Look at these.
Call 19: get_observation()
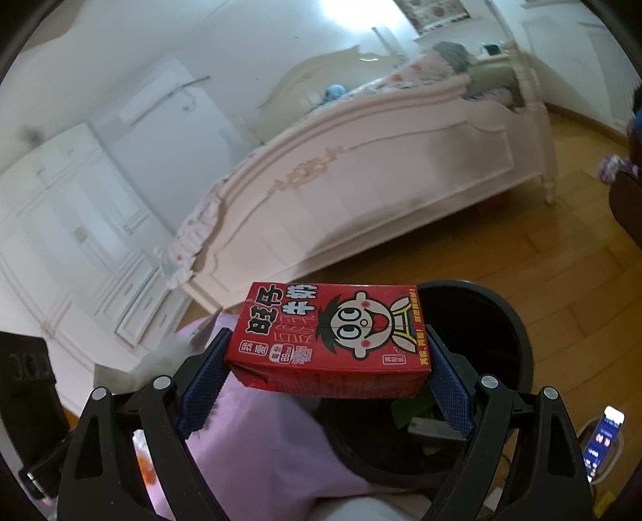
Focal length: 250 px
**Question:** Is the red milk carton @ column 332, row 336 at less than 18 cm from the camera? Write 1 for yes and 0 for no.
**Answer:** 1

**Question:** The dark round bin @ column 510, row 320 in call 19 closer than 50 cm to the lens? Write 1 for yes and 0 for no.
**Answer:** 1

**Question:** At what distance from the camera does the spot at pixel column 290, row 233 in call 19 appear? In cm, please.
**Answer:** 102.9

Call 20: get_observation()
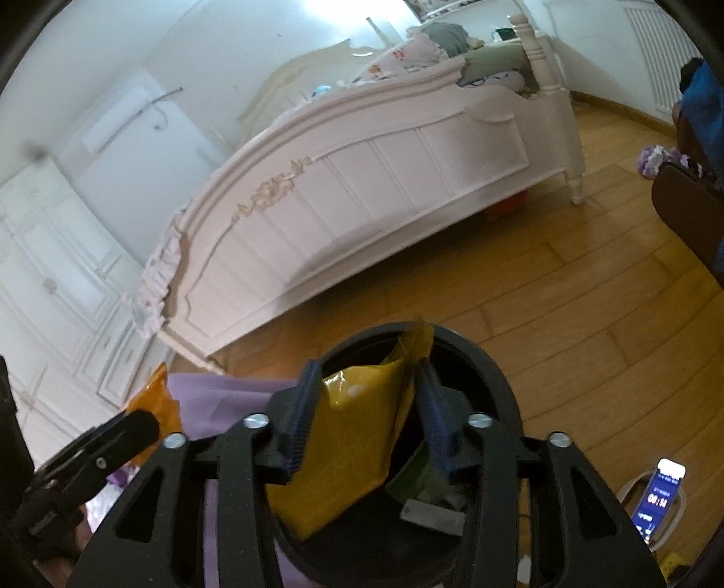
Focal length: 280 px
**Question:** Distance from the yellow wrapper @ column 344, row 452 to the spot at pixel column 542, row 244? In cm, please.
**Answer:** 92.4

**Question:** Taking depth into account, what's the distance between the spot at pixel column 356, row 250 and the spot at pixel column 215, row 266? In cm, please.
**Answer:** 52.5

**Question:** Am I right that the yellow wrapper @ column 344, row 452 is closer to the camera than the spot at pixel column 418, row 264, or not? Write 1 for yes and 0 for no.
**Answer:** 1

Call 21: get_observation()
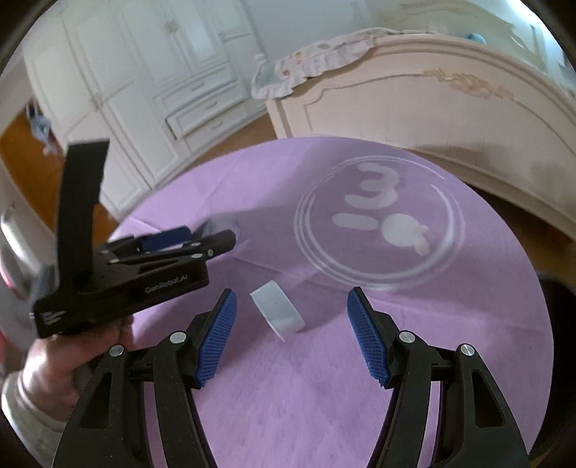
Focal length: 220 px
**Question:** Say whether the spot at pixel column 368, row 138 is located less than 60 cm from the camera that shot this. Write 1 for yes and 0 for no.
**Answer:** 0

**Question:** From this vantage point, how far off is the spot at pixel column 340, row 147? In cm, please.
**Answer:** 25.5

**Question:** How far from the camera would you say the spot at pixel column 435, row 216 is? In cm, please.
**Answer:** 15.5

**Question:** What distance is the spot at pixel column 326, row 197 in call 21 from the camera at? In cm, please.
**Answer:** 21.1

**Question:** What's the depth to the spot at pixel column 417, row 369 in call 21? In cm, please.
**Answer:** 5.6

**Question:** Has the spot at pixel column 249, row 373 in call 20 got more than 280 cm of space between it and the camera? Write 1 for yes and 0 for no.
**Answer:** 0

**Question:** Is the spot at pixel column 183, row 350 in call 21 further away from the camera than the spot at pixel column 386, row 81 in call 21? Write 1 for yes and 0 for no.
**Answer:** 0

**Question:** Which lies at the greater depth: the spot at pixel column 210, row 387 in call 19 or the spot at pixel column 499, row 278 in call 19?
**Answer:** spot at pixel column 499, row 278 in call 19

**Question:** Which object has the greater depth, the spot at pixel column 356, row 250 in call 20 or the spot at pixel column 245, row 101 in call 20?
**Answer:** spot at pixel column 245, row 101 in call 20

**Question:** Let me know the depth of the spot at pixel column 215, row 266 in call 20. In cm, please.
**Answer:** 93.0

